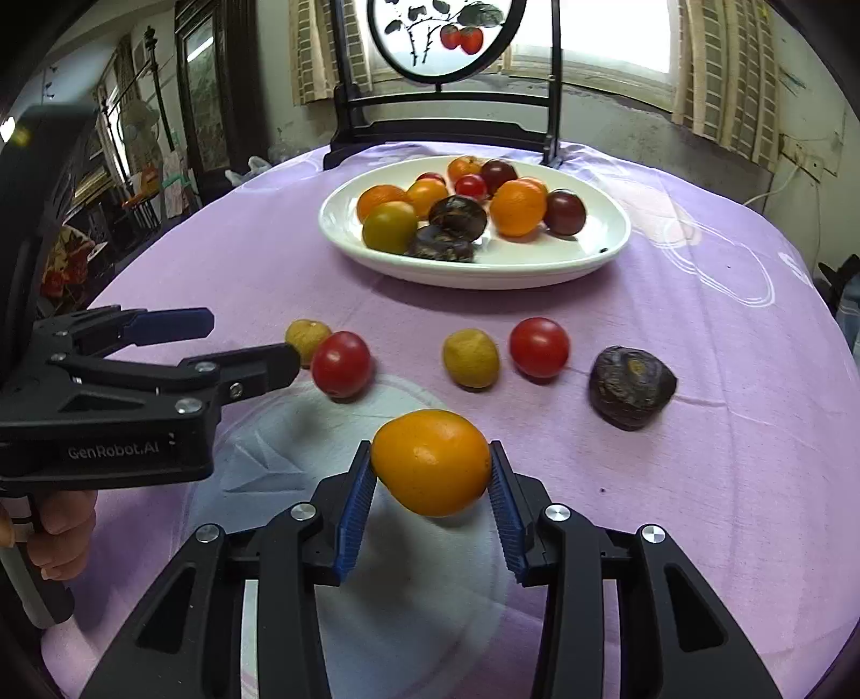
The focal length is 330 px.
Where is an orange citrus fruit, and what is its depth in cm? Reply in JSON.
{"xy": [432, 468], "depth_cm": 9.5}
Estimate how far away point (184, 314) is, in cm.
14.9
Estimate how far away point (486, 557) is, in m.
0.109
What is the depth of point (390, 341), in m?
0.183
